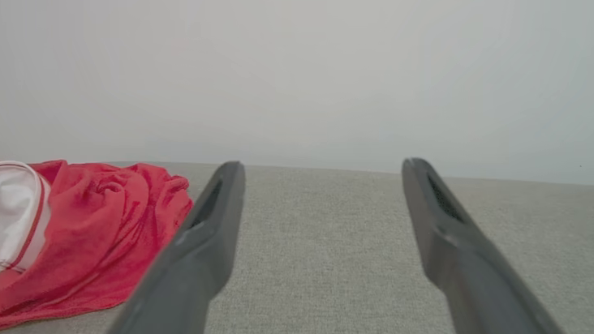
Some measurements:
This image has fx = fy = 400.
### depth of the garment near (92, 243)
28.7 cm.

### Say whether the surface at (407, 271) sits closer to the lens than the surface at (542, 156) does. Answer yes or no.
Yes.

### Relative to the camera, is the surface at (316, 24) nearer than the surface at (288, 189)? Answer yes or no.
No.

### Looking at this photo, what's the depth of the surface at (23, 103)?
57.6 cm.

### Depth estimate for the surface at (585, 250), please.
33.5 cm.

